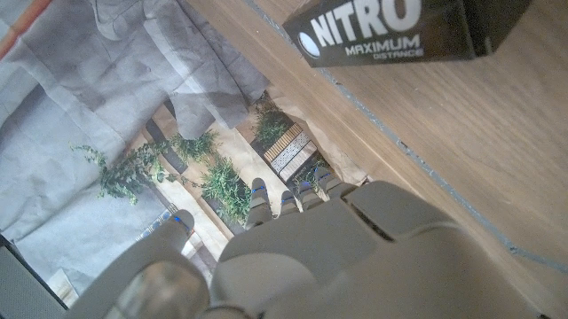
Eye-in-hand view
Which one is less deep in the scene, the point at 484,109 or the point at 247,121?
the point at 484,109
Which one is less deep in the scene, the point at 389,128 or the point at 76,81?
the point at 389,128
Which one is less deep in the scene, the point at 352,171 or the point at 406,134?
the point at 406,134
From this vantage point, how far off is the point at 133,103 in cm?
56.6 centimeters
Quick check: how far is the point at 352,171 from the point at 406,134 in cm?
30.4 centimeters
